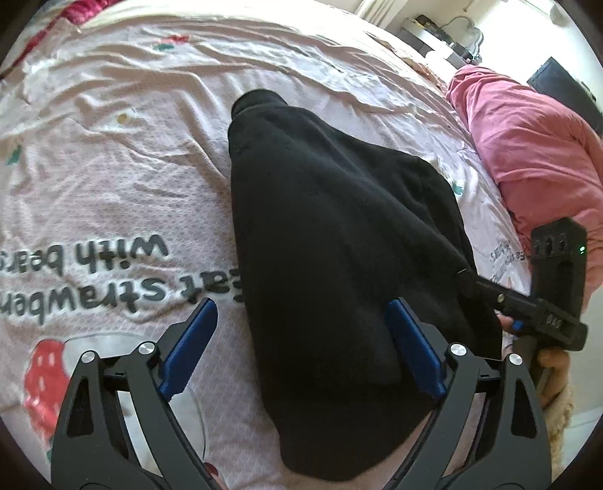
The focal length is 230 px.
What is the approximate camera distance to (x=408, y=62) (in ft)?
2.062

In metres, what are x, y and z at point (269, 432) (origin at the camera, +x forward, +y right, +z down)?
(0.103, -0.019, 0.114)

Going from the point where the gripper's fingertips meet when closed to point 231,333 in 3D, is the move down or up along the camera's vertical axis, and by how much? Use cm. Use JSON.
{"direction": "down", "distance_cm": 1.9}

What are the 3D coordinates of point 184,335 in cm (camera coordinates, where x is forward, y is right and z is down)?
(7.9, -4.6, 3.8)

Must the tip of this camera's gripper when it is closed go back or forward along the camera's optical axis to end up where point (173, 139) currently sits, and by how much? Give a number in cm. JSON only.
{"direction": "forward", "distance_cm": 3.1}

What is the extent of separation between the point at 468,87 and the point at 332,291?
81.2cm

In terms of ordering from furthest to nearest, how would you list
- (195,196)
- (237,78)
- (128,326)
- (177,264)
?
(237,78)
(195,196)
(177,264)
(128,326)

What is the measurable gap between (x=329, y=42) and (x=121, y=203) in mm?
499

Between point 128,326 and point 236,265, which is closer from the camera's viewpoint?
point 128,326

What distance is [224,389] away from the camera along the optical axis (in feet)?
0.348

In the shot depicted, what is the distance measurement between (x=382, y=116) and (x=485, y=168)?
376mm

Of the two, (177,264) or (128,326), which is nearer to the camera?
(128,326)

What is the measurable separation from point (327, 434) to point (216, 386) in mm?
68

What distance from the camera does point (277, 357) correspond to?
108mm

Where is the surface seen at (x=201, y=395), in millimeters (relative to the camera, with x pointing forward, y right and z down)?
(99, -55, 86)

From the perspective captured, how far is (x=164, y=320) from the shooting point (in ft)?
0.371

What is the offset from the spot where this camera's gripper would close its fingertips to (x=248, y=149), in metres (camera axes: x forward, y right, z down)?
(0.002, -0.032, -0.091)

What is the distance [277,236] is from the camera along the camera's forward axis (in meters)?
0.114

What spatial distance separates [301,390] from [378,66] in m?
0.580

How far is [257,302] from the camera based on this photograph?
115 millimetres

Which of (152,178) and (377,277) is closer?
(377,277)

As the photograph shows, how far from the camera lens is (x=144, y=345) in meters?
0.067

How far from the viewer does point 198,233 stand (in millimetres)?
143

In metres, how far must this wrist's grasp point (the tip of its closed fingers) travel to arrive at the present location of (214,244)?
0.067

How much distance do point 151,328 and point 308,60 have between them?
0.412m

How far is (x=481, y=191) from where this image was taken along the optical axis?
34.4 centimetres

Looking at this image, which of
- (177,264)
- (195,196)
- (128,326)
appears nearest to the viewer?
(128,326)
